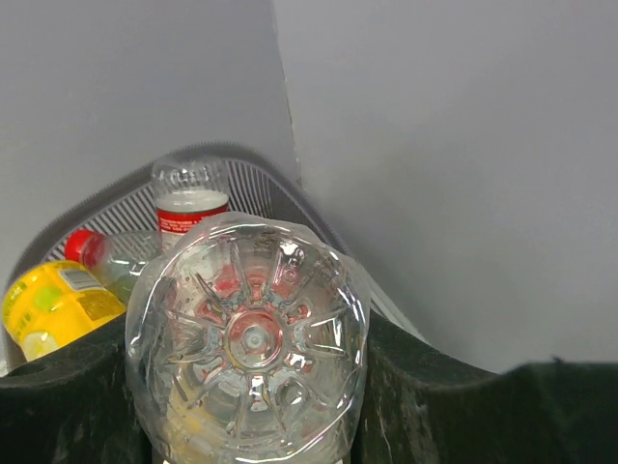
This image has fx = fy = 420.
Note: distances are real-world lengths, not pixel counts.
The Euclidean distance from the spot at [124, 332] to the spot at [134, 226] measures 30.5 cm.
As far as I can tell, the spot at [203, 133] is 51.3 cm from the camera.
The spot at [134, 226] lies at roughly 37.2 cm from the camera.
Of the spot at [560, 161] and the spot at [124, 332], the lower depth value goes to the spot at [124, 332].
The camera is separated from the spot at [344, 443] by 9.8 cm.
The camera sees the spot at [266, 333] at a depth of 9.4 cm.
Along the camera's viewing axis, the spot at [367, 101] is 40.1 cm out.
